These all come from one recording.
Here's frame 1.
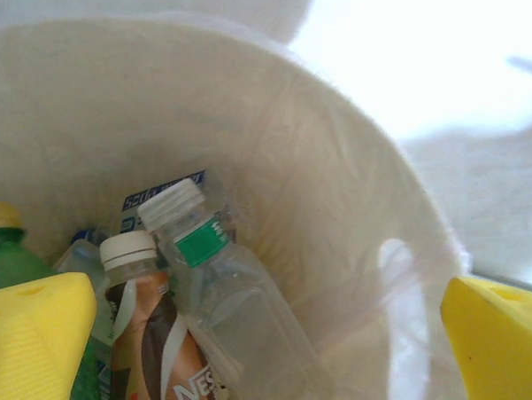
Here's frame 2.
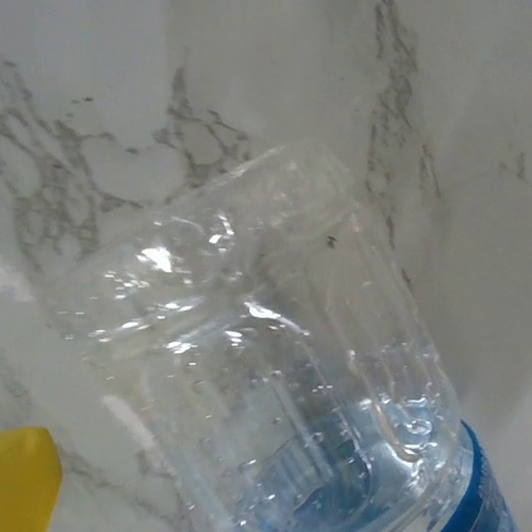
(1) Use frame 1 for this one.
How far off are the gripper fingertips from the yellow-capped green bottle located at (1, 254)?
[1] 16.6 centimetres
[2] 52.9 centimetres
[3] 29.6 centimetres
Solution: [1] 16.6 centimetres
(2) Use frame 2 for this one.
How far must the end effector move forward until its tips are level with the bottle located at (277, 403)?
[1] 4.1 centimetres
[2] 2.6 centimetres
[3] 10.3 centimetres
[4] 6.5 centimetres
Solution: [1] 4.1 centimetres
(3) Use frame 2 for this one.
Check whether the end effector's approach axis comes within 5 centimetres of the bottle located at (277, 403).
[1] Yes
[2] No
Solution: [1] Yes
